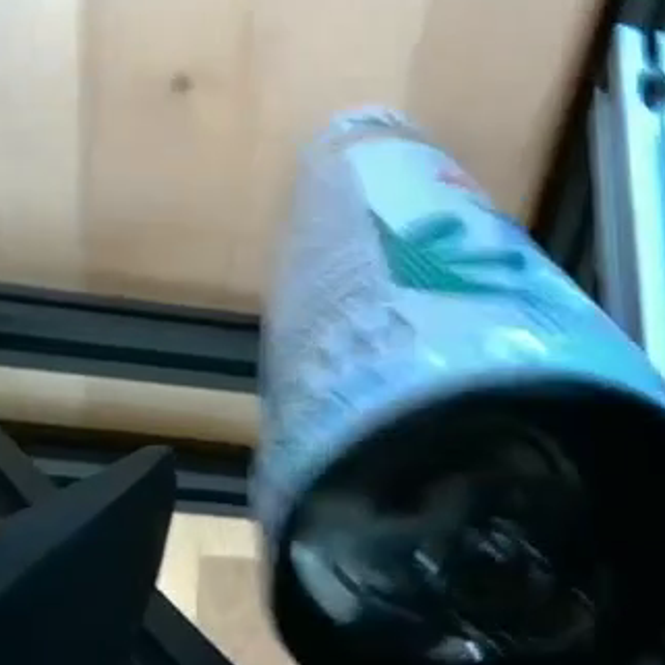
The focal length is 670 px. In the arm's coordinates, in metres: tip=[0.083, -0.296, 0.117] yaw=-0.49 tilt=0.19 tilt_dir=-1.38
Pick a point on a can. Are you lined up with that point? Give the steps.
Can: at (487, 487)
Spot straight below the gripper: (397, 474)
Offset right in the picture ≈ 0.010 m
Offset up in the picture ≈ 0.007 m
Picture right, in the arm's axes = (cos(yaw), sin(yaw)) = (cos(-0.49), sin(-0.49)) = (0.882, -0.471)
Picture up, in the arm's axes = (-sin(yaw), cos(yaw)) = (0.471, 0.882)
Move = offset right * picture right + offset up * picture up = 0.010 * (0.882, -0.471) + 0.007 * (0.471, 0.882) = (0.012, 0.001) m
Target = tip + move = (0.083, -0.296) + (0.012, 0.001) = (0.095, -0.295) m
Distance to move = sqrt(0.012^2 + 0.001^2) = 0.012 m
Lined up (within 0.02 m)? 0.012 < 0.02, so yes
